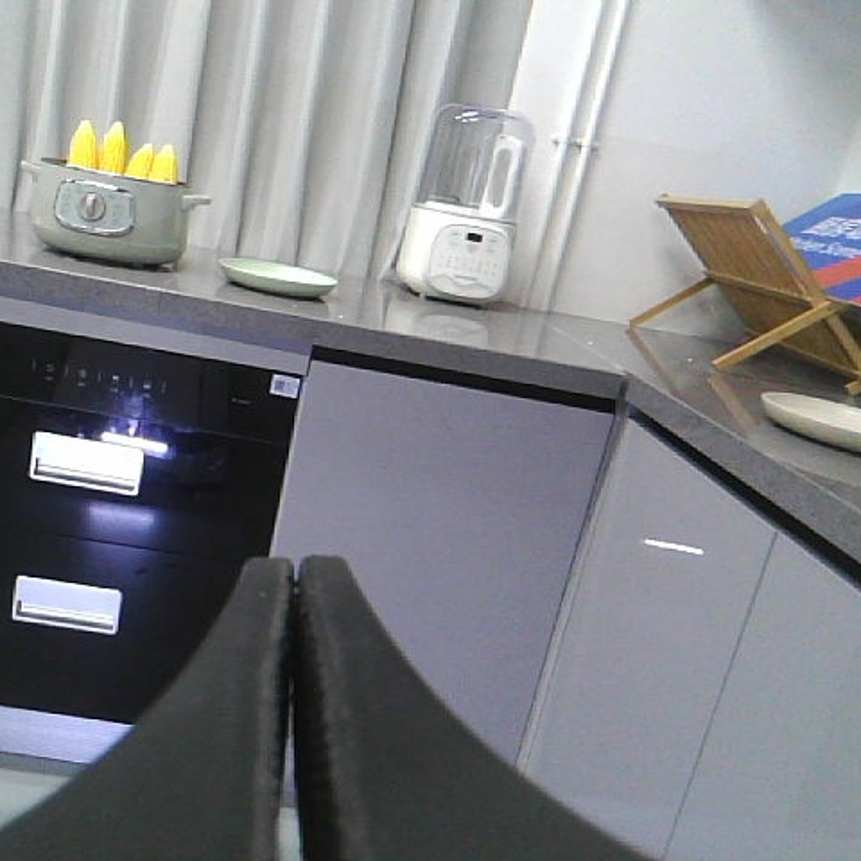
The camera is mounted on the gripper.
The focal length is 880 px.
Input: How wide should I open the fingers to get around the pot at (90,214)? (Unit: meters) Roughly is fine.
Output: It's about 0.13 meters across.
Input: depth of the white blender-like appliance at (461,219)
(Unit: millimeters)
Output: I'd say 1660 millimeters.
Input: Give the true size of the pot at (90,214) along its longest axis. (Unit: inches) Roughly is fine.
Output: Estimated 9 inches.
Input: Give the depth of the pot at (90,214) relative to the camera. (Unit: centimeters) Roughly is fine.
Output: 132 centimeters, roughly.
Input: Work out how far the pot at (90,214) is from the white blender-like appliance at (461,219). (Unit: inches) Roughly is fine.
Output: 28 inches or so.
